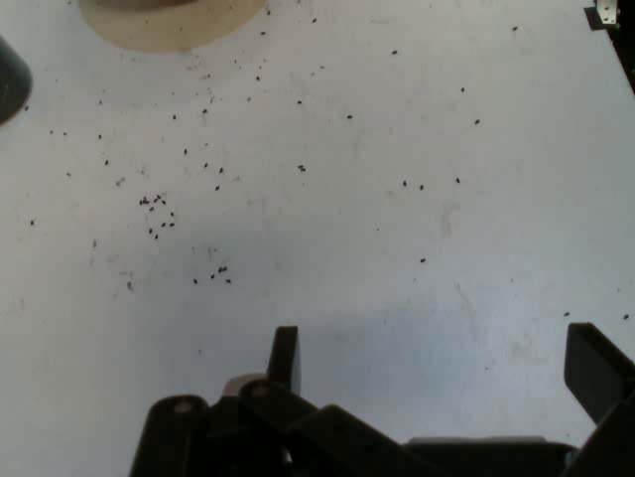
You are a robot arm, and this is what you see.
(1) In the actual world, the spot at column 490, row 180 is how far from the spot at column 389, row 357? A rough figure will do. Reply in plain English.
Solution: That's roughly 11 cm.
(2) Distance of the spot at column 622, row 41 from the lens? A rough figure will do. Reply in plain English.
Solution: Roughly 35 cm from the viewpoint.
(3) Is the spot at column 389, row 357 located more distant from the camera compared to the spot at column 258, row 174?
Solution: No
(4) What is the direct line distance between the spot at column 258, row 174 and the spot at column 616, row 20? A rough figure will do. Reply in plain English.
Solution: I'd say 23 cm.
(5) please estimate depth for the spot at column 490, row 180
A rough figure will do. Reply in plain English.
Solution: Approximately 33 cm.
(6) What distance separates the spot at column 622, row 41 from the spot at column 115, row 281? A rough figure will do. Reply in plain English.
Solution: I'd say 32 cm.
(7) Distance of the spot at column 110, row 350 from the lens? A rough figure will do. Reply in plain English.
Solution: 33 cm, roughly.
